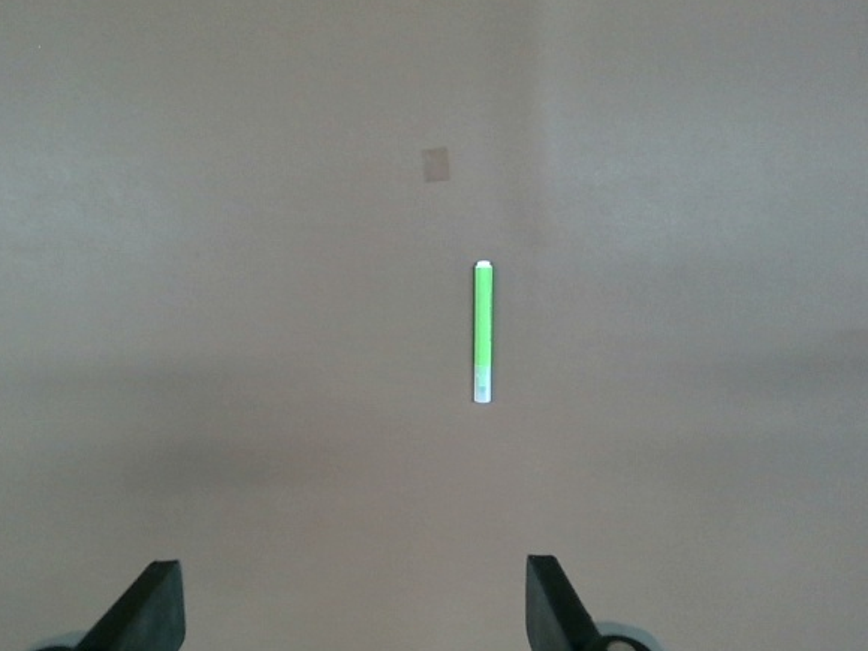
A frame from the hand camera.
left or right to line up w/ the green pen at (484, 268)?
The green pen at (484, 268)? right.

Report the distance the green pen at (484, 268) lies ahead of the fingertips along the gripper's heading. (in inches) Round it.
15 in.

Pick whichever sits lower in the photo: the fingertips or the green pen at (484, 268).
The fingertips are lower in the photo.

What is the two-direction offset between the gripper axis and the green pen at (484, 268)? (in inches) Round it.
Shift 4 in to the right and 4 in up.

